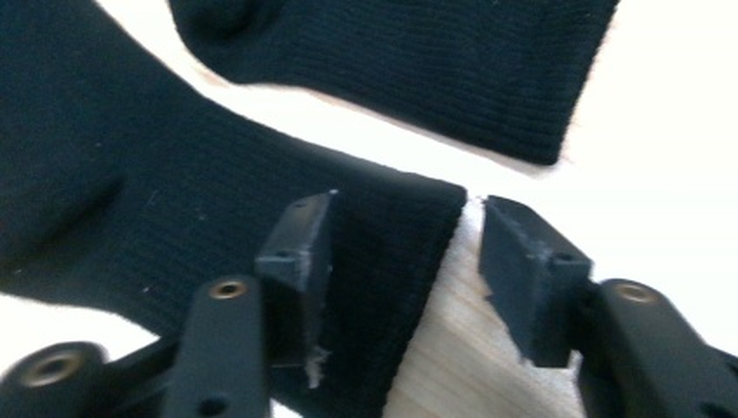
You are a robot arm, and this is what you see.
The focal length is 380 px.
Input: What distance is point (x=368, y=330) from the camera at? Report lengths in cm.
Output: I'd estimate 8.9 cm.
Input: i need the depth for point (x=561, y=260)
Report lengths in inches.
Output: Estimated at 2.6 in.
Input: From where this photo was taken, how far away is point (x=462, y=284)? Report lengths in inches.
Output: It's roughly 4.3 in from the lens.
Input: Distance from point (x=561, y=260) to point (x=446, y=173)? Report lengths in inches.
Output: Best guess: 2.3 in.
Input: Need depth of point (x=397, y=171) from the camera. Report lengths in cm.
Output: I'd estimate 10.1 cm.
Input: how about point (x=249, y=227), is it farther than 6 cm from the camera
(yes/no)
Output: Yes.
